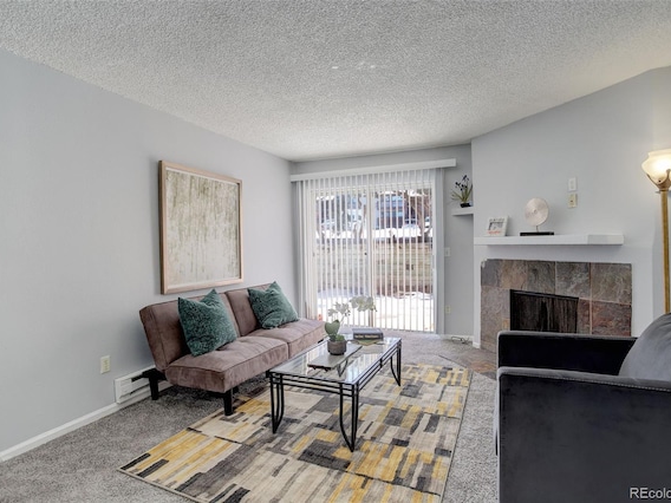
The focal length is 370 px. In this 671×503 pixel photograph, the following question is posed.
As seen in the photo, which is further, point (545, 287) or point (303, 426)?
point (545, 287)

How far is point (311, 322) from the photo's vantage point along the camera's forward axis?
3.99 metres

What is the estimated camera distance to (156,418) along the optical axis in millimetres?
2588

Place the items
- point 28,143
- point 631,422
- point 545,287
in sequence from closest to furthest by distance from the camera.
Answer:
point 631,422
point 28,143
point 545,287

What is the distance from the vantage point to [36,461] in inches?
81.9

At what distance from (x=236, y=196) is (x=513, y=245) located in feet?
9.84

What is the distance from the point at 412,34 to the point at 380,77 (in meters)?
0.54

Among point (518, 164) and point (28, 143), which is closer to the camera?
point (28, 143)

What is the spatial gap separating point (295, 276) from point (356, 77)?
3.26m

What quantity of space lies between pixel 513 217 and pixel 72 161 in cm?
393

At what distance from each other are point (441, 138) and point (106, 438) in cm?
416

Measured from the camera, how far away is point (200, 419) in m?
2.55

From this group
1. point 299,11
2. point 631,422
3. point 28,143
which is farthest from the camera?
point 28,143

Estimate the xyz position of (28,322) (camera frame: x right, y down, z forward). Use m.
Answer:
(-1.91, 0.44, 2.24)

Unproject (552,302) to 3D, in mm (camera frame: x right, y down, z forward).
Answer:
(2097, 497, 3584)

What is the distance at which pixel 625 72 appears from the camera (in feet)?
9.02

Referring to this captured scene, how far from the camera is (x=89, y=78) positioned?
2552 mm

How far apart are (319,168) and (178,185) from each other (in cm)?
233

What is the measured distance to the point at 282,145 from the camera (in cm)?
443

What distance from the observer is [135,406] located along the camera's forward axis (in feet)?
9.20

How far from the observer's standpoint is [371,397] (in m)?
2.88

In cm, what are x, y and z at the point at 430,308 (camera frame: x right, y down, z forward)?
(123, 74, 476)

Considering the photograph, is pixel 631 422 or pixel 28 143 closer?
pixel 631 422
